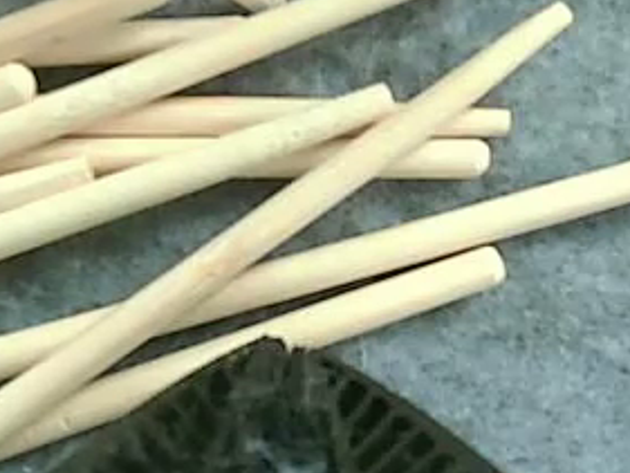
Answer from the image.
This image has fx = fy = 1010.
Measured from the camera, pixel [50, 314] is 13.9 cm away.
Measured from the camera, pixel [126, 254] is 14.0 cm away.
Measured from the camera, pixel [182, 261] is 14.0 cm away.
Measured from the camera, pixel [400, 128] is 13.8 cm away.
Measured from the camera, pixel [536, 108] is 14.6 cm away.
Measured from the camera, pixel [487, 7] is 14.7 cm away.
